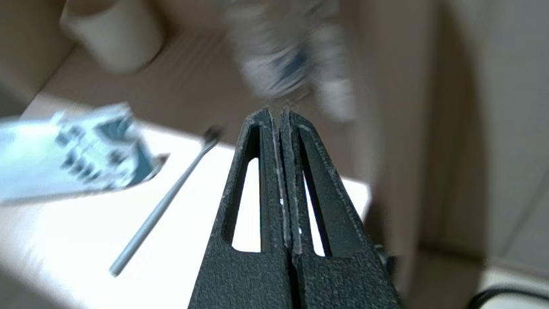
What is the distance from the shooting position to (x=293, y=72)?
40.1 cm

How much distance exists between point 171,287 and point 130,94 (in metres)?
0.274

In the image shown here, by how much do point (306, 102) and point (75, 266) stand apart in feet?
0.952

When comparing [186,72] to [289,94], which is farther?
[186,72]

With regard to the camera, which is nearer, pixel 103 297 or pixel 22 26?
pixel 103 297

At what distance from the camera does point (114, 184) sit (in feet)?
1.542

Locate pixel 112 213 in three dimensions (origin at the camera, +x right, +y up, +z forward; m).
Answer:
(-0.174, -0.063, 0.457)

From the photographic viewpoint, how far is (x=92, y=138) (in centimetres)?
43.0

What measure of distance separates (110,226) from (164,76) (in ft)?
0.683

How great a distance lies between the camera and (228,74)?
0.523 m

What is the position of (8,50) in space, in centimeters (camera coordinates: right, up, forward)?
(-33.9, 13.2, 51.9)

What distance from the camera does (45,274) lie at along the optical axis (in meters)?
0.439

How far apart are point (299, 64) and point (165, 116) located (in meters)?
0.197

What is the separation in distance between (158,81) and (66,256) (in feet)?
0.786

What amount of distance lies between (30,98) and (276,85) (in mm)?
369

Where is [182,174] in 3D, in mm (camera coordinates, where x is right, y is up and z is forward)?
(-98, -21, 458)

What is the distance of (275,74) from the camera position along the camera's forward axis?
388 mm

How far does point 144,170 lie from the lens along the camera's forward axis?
466 mm

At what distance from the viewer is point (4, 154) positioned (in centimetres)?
44.6

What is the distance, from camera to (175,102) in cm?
52.5

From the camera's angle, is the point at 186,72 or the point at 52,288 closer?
the point at 52,288
